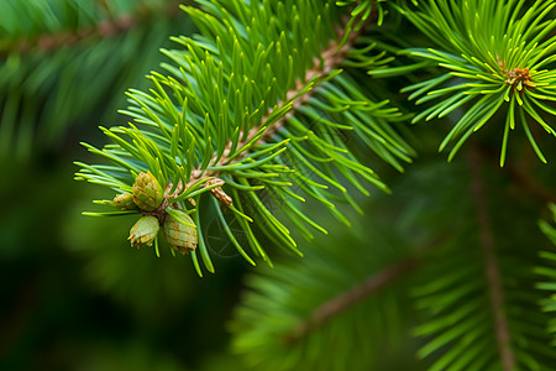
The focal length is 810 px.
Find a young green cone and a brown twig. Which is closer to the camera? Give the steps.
Young green cone: pixel (181, 233), depth: about 20.6 cm
Brown twig: pixel (290, 94), depth: about 24.1 cm
Compare the depths: 20.6 < 24.1
Answer: young green cone
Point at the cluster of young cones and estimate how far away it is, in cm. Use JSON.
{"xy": [156, 215], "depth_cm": 20.9}
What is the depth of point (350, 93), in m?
0.250
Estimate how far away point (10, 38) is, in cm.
33.0
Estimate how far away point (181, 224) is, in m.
0.208
